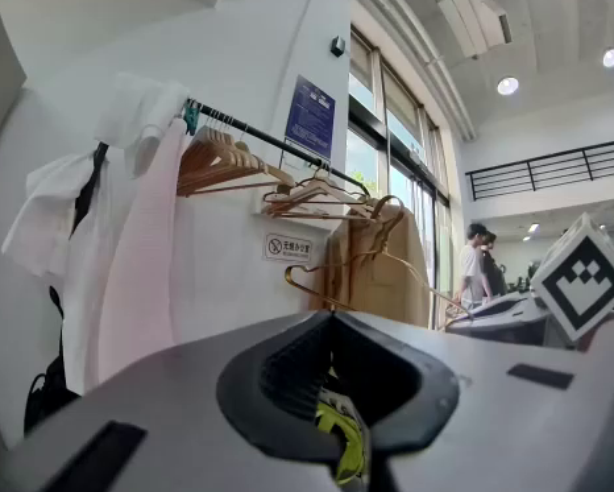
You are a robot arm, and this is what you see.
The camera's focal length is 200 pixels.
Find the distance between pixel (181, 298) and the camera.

About 0.652 m from the camera.

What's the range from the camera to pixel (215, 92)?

The depth is 0.674 m.

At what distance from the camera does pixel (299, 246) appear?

About 0.959 m.

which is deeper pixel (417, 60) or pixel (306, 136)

It's pixel (417, 60).

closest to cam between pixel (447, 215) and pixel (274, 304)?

Pixel (274, 304) is closer.

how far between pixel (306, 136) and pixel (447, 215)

Somewhere around 3.755 m.

